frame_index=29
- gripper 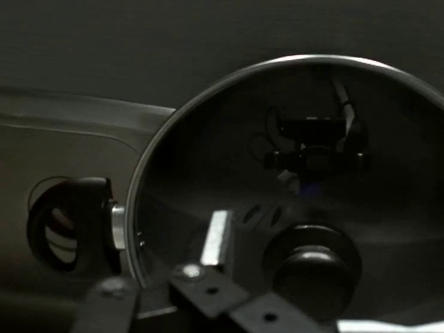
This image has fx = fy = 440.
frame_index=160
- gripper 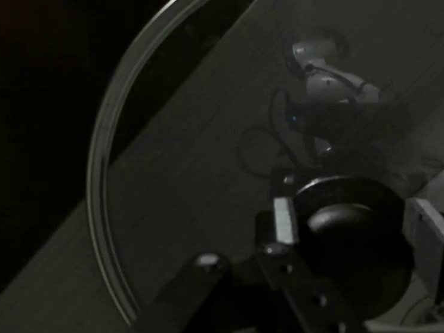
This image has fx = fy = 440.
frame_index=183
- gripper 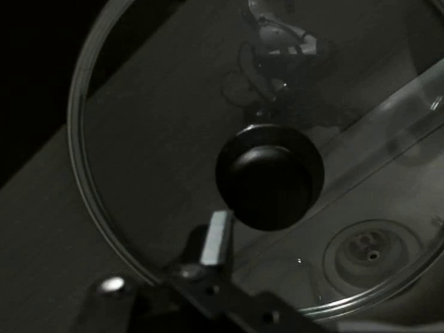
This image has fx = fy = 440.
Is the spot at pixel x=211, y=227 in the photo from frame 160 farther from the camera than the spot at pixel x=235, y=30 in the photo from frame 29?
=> no
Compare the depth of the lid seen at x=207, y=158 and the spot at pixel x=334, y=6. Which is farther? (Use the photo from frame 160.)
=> the lid seen at x=207, y=158
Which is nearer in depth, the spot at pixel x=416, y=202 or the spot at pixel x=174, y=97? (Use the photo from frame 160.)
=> the spot at pixel x=416, y=202
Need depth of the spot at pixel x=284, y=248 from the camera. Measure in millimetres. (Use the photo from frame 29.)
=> approx. 255 millimetres
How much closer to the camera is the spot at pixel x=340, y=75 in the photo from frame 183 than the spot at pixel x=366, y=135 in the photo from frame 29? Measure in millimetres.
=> 103 millimetres
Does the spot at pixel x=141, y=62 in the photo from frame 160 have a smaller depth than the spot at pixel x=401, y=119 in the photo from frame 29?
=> yes
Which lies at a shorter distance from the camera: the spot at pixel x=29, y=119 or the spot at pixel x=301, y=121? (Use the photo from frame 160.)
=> the spot at pixel x=301, y=121
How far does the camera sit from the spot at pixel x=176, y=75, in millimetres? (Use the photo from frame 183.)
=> approx. 263 millimetres
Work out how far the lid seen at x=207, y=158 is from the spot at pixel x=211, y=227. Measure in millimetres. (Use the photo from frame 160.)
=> approx. 37 millimetres
